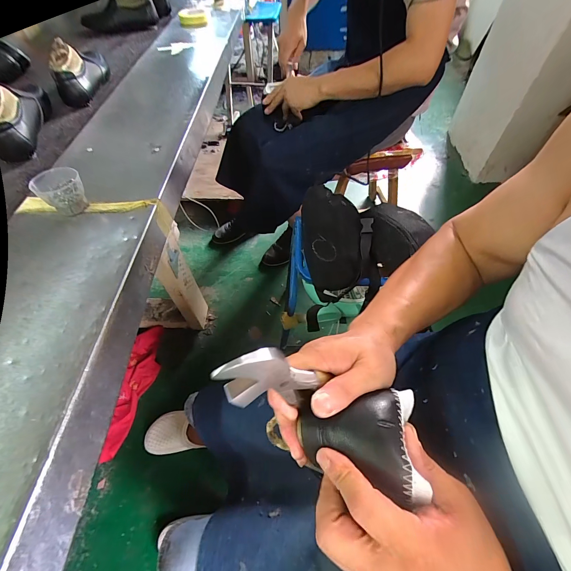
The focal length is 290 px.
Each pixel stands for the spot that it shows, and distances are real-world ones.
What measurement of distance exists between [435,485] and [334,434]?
7.5cm

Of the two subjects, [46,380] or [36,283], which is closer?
[46,380]

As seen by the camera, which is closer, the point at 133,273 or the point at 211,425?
the point at 133,273

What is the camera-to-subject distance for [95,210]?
18.11 inches

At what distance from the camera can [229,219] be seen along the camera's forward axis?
138.6 centimetres

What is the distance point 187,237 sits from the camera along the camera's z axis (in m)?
1.38

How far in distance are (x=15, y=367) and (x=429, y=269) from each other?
0.48m

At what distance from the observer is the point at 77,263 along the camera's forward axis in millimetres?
403

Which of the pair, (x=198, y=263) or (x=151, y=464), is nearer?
(x=151, y=464)

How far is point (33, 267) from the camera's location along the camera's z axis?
396 millimetres

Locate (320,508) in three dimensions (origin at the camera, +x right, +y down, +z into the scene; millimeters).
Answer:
(25, 159, 208)

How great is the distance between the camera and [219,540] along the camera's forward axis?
0.37 m

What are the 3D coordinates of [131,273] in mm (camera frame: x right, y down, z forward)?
(-209, -17, 398)

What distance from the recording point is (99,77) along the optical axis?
0.80 metres

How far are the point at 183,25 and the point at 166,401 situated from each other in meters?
1.29

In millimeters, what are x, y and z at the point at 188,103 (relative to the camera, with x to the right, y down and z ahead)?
(-225, -424, 683)

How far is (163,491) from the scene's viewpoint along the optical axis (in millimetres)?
847

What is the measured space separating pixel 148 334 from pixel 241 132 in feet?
2.49

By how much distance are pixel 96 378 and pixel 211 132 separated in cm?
164.7

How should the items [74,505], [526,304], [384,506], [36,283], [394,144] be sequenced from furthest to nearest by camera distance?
1. [394,144]
2. [36,283]
3. [74,505]
4. [526,304]
5. [384,506]

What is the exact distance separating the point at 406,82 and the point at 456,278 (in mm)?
617

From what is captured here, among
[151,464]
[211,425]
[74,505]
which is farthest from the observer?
[151,464]

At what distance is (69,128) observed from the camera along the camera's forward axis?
696 millimetres
